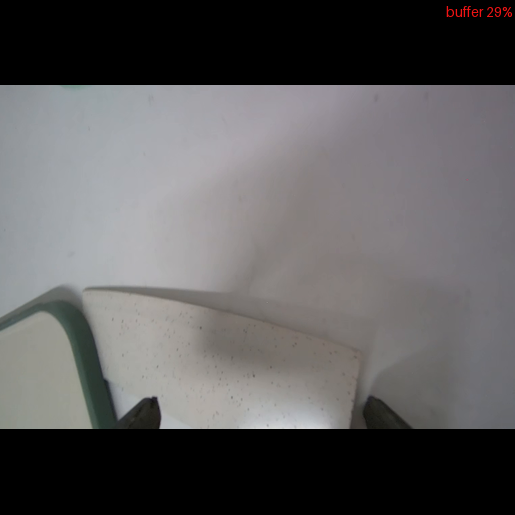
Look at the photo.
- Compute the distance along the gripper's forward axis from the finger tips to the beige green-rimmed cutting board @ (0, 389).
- Projected onto the approach axis, the distance from the fingertips to the beige green-rimmed cutting board @ (0, 389) comes to 7.8 cm.
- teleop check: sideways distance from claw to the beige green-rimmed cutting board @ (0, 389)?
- The left/right displacement of the beige green-rimmed cutting board @ (0, 389) relative to the tool tip is 22.8 cm to the left.
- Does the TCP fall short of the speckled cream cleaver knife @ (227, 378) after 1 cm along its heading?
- yes
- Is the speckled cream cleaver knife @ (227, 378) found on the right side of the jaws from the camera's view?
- no
